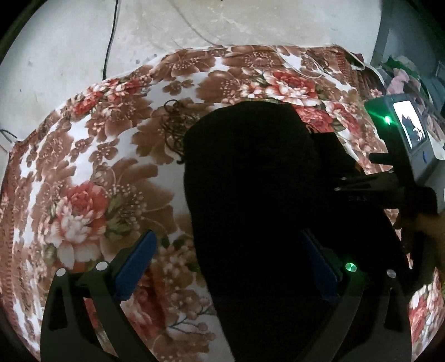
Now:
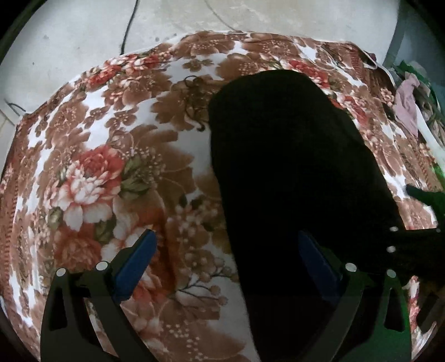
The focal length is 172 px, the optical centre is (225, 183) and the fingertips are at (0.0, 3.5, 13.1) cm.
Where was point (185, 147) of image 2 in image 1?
[165, 183]
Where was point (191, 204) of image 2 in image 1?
[174, 244]
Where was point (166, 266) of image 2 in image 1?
[155, 306]
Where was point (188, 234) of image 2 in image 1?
[172, 275]
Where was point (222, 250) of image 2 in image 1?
[207, 290]
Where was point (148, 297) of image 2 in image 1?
[141, 332]
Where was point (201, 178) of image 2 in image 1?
[182, 217]
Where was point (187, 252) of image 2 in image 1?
[173, 292]
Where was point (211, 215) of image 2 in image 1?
[194, 255]
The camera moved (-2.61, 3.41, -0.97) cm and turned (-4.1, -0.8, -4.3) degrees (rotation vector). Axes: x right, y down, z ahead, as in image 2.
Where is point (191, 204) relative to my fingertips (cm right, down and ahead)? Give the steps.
Same point in image 1: (174, 244)
Lens distortion: too large to triangulate
Depth: about 23.2 cm
Right of the camera = (x - centre x) * depth / focal length = (191 - 225) * 23.2 / 172 = -4.6 cm
Down from the camera = (y - centre y) * depth / focal length = (204 - 183) * 23.2 / 172 = 2.8 cm
Offset = (right, down, depth) - fingertips = (-4.6, 2.8, 23.2) - (0.0, 3.5, 13.1) = (-4.6, -0.7, 10.1) cm
Is that point where the fingertips would close? no
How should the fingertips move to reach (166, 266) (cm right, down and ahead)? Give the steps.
Same point in image 1: (155, 306)
Lens distortion: too large to triangulate
Depth: about 18.7 cm
Right of the camera: about -7.3 cm
Down from the camera: about 10.4 cm
Offset = (right, down, depth) - fingertips = (-7.3, 10.4, 18.7) - (0.0, 3.5, 13.1) = (-7.3, 6.9, 5.6) cm
Is that point where the fingertips would close? no
